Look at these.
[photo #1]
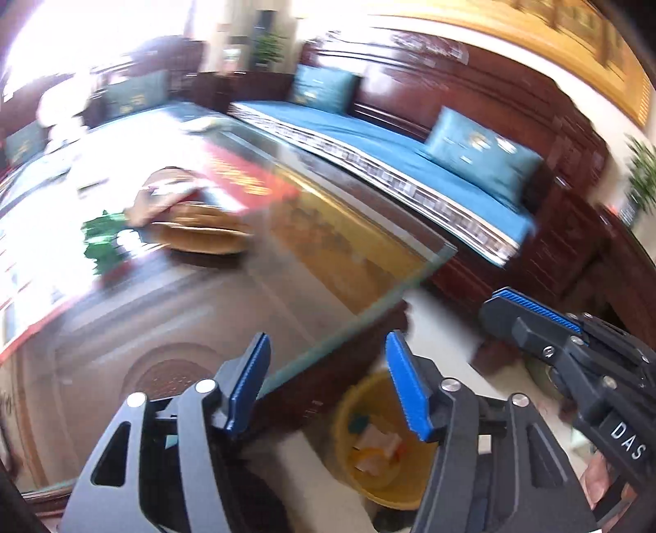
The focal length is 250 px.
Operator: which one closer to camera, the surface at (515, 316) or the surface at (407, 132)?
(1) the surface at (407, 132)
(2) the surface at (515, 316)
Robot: (2)
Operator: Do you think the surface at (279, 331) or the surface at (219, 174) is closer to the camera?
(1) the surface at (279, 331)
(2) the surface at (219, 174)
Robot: (1)
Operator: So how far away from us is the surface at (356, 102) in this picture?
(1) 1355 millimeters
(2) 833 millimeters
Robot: (1)
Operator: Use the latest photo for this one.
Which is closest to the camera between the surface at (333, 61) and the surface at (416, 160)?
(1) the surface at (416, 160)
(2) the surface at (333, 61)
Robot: (1)
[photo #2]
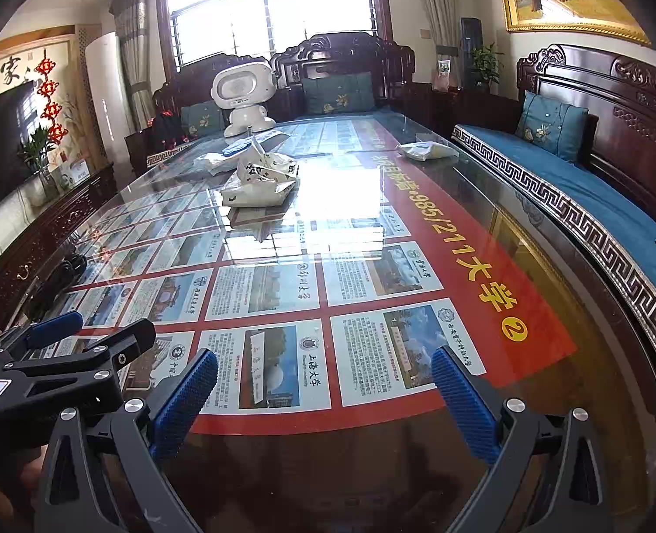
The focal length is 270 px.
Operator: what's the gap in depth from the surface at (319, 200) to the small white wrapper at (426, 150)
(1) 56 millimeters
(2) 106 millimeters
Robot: (2)
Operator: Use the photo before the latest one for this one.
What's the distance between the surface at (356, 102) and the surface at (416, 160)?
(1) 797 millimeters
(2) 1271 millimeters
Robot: (1)
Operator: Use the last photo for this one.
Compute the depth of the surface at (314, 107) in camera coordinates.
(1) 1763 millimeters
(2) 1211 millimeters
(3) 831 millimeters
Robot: (1)
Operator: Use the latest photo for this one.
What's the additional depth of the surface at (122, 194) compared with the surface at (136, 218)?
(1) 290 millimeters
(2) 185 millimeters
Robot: (2)
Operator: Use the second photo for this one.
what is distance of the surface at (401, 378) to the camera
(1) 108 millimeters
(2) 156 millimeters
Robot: (2)
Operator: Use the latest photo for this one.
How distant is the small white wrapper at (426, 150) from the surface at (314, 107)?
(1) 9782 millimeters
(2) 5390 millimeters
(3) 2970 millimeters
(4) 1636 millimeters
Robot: (4)
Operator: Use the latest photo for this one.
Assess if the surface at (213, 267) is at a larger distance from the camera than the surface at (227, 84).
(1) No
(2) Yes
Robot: (1)
